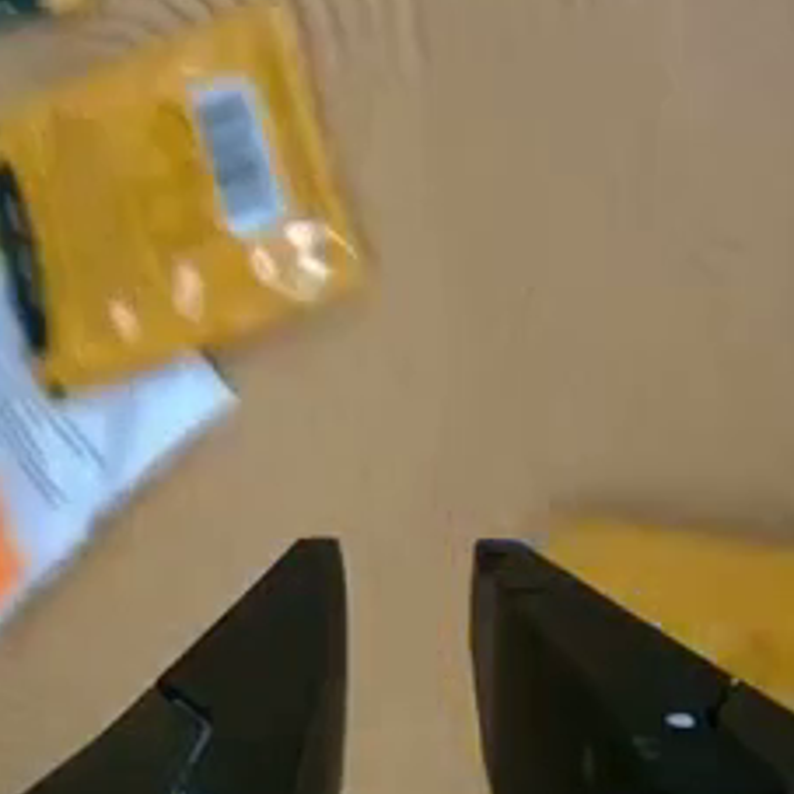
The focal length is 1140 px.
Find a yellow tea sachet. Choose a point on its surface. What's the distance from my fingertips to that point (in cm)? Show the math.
Where the fingertips would meet: pixel (430, 606), depth: about 10.9 cm
Yellow tea sachet: pixel (159, 173), depth: about 22.7 cm
Forward = object depth - fingertip depth = 22.7 - 10.9 = 11.8 cm
Right of the fingertips: about -4.2 cm
Down from the fingertips: about -6.6 cm
Distance = sqrt(forward^2 + right^2 + down^2) = sqrt(11.8^2 + (-4.2)^2 + (-6.6)^2) = 14.2 cm
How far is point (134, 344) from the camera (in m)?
0.229
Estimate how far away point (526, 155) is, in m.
0.200
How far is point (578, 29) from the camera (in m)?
0.196
